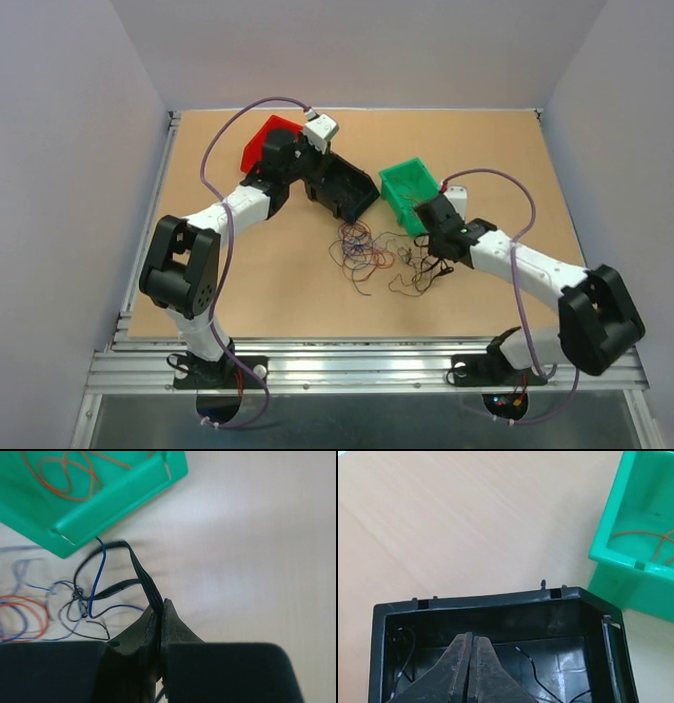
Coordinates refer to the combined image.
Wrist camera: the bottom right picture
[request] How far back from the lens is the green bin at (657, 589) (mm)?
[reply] It's about 281mm away.
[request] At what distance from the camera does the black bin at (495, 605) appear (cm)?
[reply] 25.1cm or so.
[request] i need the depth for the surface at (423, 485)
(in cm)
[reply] 39.7cm.
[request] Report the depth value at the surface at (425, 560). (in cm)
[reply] About 35.7cm from the camera.
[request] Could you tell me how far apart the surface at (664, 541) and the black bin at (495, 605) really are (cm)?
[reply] Somewhere around 19.2cm.
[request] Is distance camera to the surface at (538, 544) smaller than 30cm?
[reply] nope
